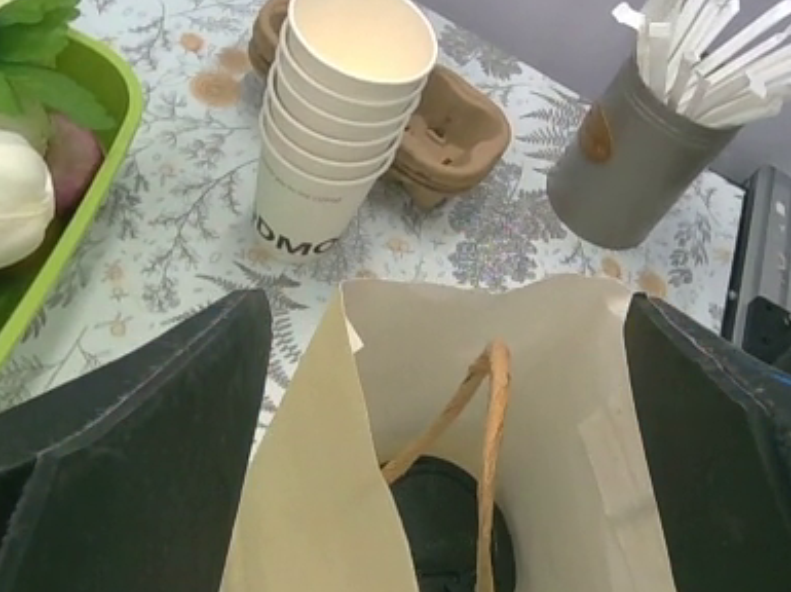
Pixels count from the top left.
**gripper has to go right for the green plastic tray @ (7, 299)? Answer yes or no.**
no

**How much approach distance remains between the fingertips and the green plastic tray? A rough figure will do.**
166 mm

